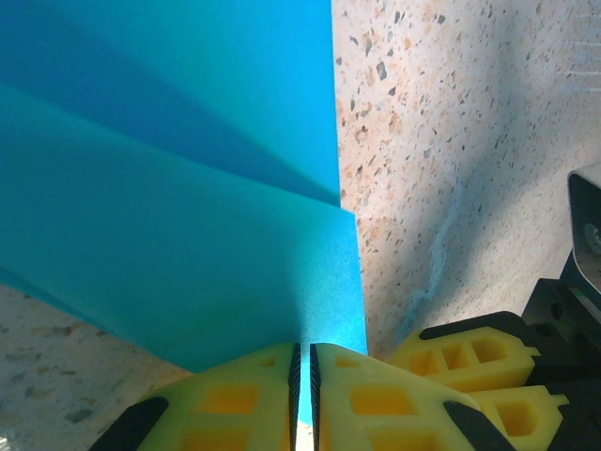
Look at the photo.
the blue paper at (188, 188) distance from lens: 0.059 metres
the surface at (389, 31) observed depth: 0.088 metres
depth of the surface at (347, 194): 0.099 metres
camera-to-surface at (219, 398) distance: 0.071 metres
